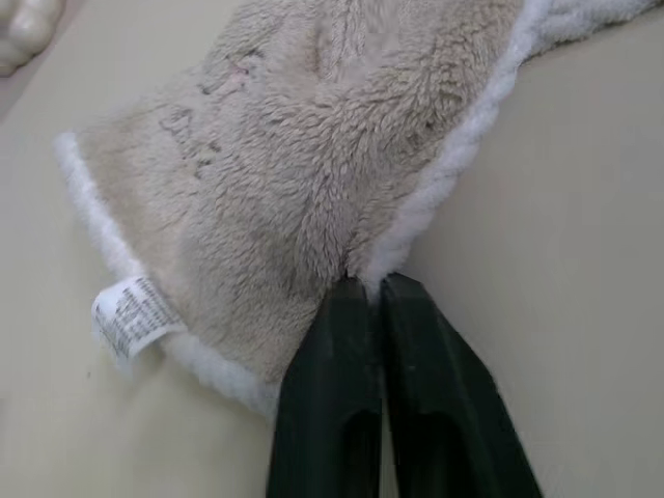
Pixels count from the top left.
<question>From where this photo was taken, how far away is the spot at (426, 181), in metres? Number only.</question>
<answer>0.089</answer>
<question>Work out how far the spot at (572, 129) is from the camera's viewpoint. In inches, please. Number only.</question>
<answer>3.4</answer>
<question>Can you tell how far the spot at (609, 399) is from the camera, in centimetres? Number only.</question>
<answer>6.9</answer>
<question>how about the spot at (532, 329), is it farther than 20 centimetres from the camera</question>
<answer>No</answer>
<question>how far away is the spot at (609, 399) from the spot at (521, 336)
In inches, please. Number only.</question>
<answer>0.7</answer>
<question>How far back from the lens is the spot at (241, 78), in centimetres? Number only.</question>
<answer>13.2</answer>
